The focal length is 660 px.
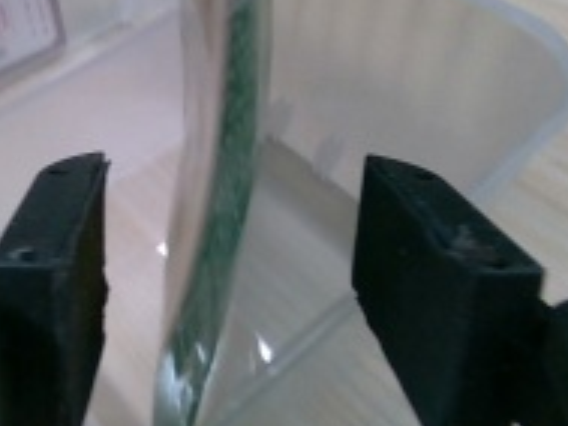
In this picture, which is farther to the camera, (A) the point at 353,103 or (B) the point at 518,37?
(A) the point at 353,103

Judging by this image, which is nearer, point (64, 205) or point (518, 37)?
point (64, 205)

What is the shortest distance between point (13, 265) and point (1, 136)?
207 mm

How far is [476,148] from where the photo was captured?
22.6 cm

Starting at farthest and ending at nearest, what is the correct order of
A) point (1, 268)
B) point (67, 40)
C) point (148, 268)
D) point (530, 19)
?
point (67, 40) > point (148, 268) > point (530, 19) > point (1, 268)

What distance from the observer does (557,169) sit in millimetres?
267

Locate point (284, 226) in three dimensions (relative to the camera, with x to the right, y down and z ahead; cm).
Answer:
(-0.1, 0.4, 23.7)

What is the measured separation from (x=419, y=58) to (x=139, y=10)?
14.4 cm

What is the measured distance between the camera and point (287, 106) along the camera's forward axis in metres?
0.27

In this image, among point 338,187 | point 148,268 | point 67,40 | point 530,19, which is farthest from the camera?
point 67,40

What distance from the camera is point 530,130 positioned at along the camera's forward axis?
0.670 feet

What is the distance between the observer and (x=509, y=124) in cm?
21.1

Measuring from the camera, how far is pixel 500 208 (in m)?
0.25

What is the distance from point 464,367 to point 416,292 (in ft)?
0.04

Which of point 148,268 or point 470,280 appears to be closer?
point 470,280

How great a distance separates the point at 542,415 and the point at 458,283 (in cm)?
1.5

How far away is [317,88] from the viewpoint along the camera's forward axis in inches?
10.30

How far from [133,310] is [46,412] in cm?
14.3

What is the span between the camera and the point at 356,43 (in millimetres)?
236

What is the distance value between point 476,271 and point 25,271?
48mm

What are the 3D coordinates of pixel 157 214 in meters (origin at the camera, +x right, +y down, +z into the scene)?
(-0.046, 0.001, 0.236)

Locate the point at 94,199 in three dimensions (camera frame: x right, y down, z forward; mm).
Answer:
(-26, -2, 86)

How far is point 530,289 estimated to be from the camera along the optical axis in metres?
0.08
